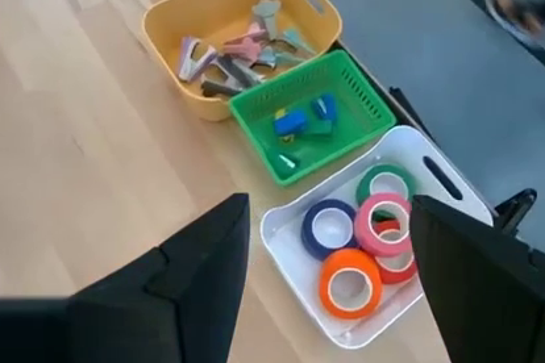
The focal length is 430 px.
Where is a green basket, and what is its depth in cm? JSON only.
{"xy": [327, 75], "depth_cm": 51.6}
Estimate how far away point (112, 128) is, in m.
0.494
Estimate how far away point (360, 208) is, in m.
0.434
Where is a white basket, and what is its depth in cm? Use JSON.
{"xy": [403, 147], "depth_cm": 45.9}
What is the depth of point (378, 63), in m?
1.621
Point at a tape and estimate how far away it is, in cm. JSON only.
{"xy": [350, 275], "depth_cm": 41.1}
